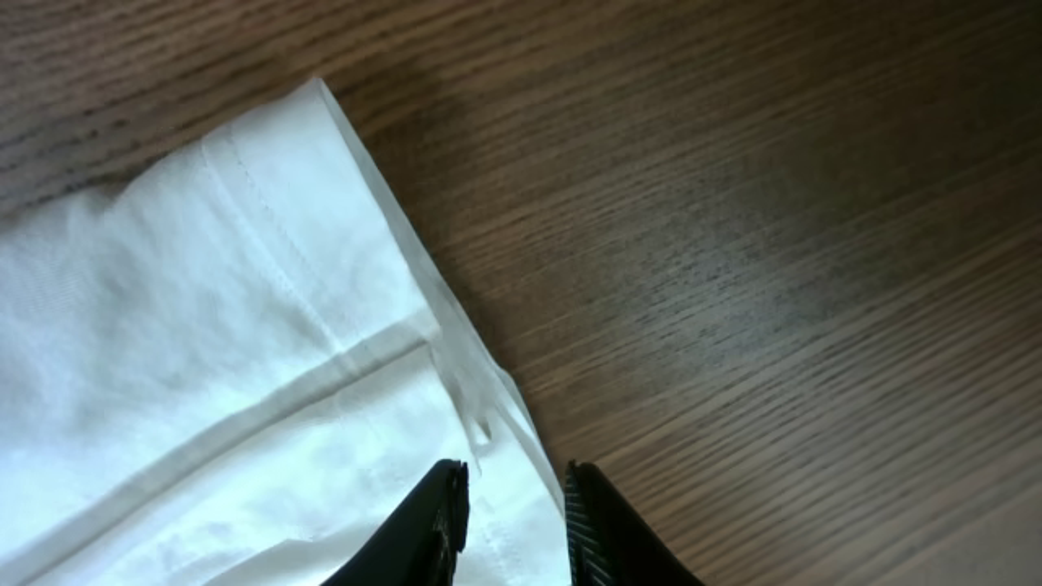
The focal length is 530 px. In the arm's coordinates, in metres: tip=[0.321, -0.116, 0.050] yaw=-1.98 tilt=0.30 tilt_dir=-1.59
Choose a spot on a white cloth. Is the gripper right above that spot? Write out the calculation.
White cloth: pixel (251, 373)
Spot straight below the gripper: (463, 361)
Offset right in the image ≈ -0.053 m
Offset up in the image ≈ 0.002 m
Image right, in the arm's axes = (cos(yaw), sin(yaw)) = (cos(-1.98), sin(-1.98)) = (-0.398, -0.917)
Image up, in the arm's axes = (-sin(yaw), cos(yaw)) = (0.917, -0.398)
Move = offset right * image right + offset up * image up = -0.053 * (-0.398, -0.917) + 0.002 * (0.917, -0.398) = (0.023, 0.048) m
Target = tip + move = (0.321, -0.116) + (0.023, 0.048) = (0.344, -0.068) m
Length of the move = sqrt(0.023^2 + 0.048^2) = 0.053 m
Lined up (within 0.02 m)? 0.053 >= 0.02, so no
